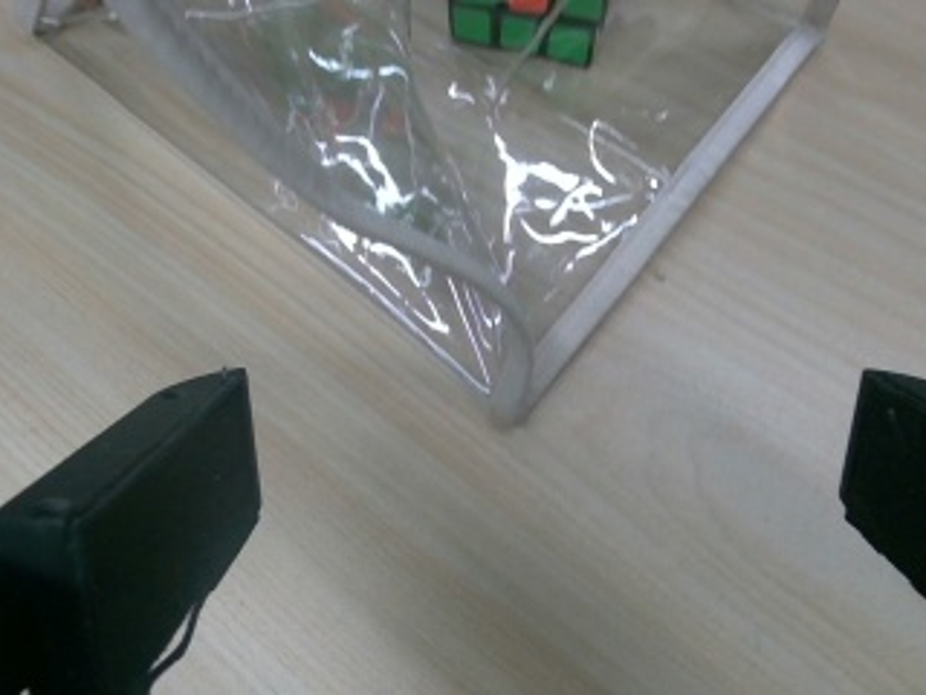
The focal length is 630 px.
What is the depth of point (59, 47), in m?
0.244
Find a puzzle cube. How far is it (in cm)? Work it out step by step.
Position in the image: (565, 44)
Opposite edges: (452, 33), (597, 33)
Apparent size = 597 - 452 = 145 px
True size ≈ 5.5 cm
Distance from the camera = focal length × true size / apparent size = 630 × 5.5 / 145 = 23.9 cm
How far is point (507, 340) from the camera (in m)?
0.195
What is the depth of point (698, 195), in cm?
21.5
